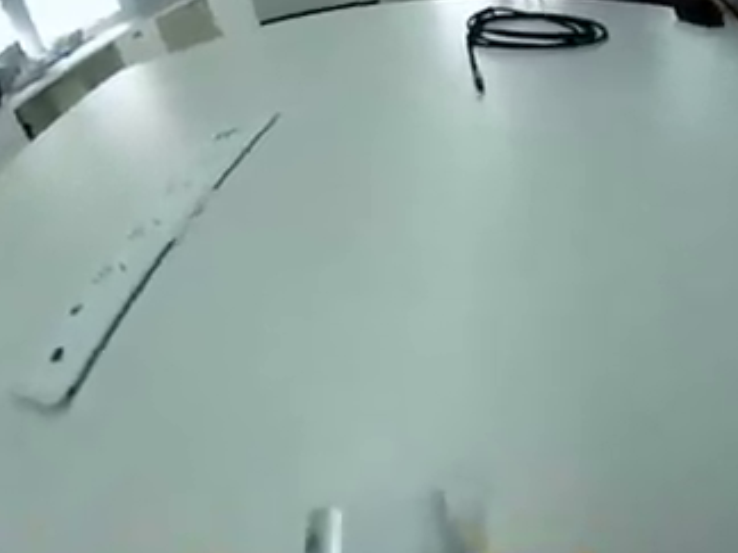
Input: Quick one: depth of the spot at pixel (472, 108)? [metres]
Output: 0.330 m
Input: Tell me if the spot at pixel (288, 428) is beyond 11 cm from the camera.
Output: Yes
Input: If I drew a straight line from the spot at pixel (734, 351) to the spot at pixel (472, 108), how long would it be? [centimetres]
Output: 24.4 cm
